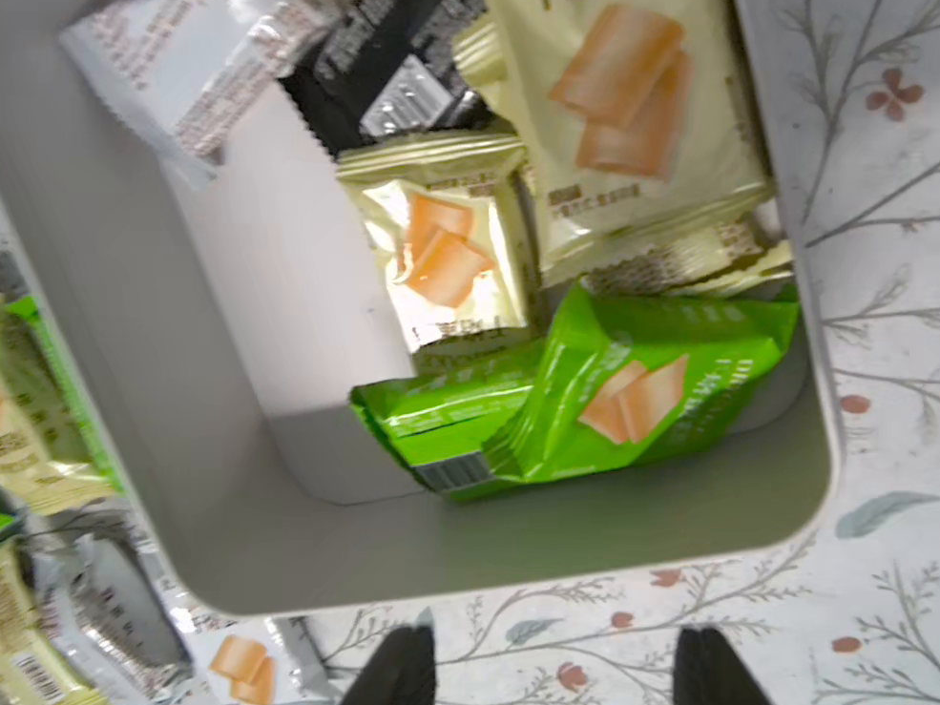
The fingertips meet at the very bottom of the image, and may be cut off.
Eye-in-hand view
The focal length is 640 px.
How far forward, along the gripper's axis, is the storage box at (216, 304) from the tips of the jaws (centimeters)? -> 13.4 cm
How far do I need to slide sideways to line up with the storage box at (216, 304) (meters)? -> 0.121 m to the left
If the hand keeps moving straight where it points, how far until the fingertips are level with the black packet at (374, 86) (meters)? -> 0.116 m
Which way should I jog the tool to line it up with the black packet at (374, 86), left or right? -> Left
